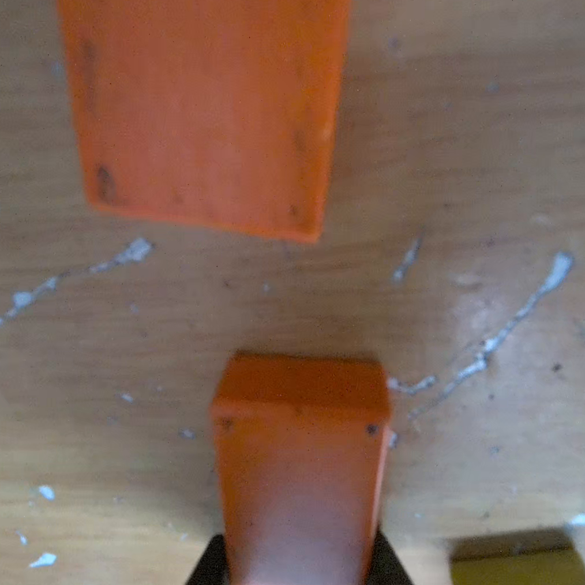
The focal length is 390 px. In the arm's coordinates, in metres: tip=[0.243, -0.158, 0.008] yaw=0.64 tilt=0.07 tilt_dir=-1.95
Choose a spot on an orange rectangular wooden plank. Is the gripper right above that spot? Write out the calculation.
Orange rectangular wooden plank: pixel (299, 438)
Going straight down, the gripper lands at: (290, 552)
Gap right in the picture ≈ 0.003 m
Gap up in the picture ≈ 0.045 m
Picture right, in the arm's axes = (cos(yaw), sin(yaw)) = (cos(0.64), sin(0.64)) = (0.802, 0.597)
Picture up, in the arm's axes = (-sin(yaw), cos(yaw)) = (-0.597, 0.802)
Move = gap right × picture right + gap up × picture up = 0.003 × (0.802, 0.597) + 0.045 × (-0.597, 0.802) = (-0.024, 0.038) m
Target = tip + move = (0.243, -0.158) + (-0.024, 0.038) = (0.219, -0.120) m
Length of the move = √((-0.024)² + 0.038²) = 0.045 m
Lined up (within 0.02 m)? 0.045 ≥ 0.02, so no
